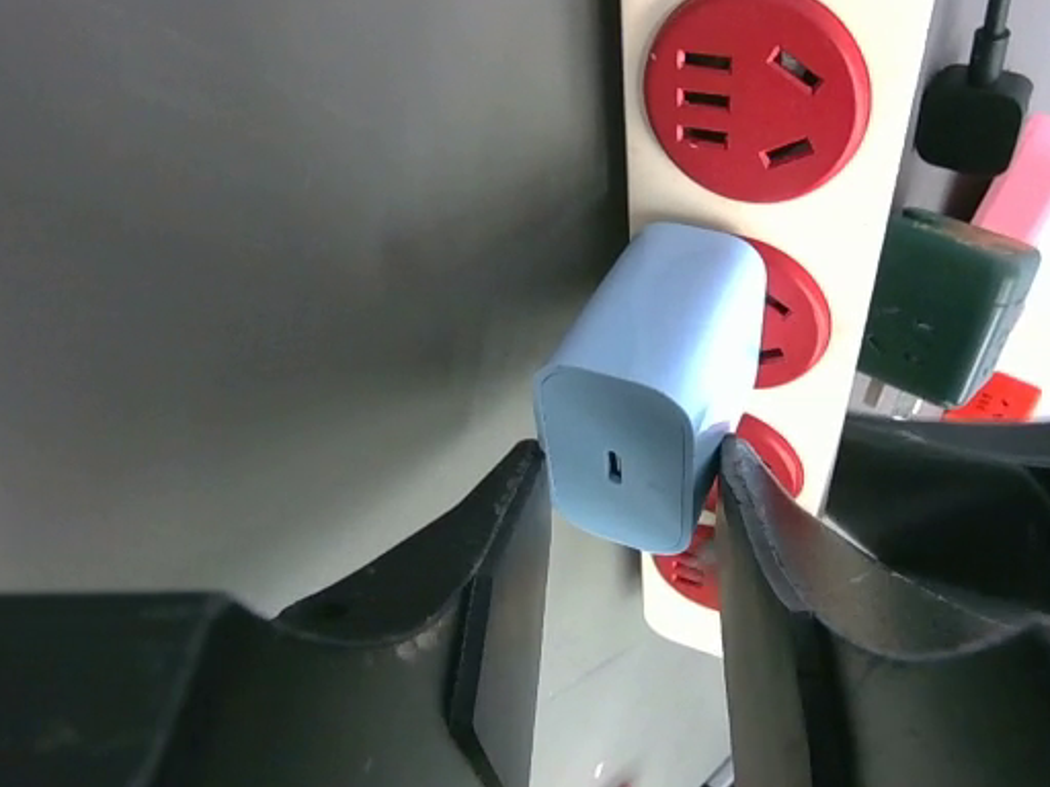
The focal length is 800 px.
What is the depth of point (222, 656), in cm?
4.0
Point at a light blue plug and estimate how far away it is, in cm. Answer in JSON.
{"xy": [640, 396], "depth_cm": 12.1}
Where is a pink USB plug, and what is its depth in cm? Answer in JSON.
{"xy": [1022, 193], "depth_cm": 35.8}
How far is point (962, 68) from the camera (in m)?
0.307
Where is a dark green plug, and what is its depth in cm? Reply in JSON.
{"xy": [954, 279], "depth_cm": 27.8}
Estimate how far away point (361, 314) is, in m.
0.124
